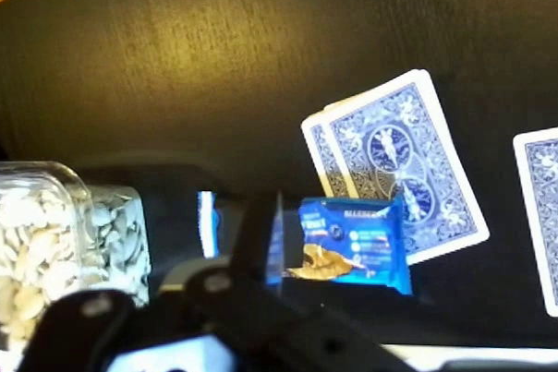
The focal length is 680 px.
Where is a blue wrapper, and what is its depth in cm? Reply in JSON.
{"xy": [354, 244], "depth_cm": 35.7}
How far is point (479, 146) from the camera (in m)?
0.34
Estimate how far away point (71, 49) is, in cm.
45.6
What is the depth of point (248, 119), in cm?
39.9
